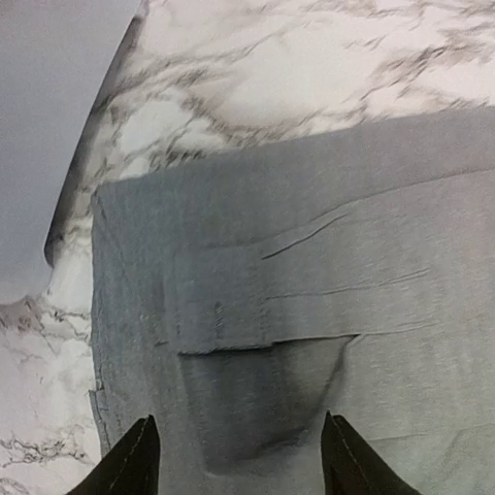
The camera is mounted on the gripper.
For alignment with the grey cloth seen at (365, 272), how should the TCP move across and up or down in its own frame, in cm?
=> 7.0 cm right, 0.0 cm up.
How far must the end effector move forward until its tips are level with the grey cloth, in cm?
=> 10.2 cm.
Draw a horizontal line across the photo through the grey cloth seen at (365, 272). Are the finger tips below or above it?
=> Below.
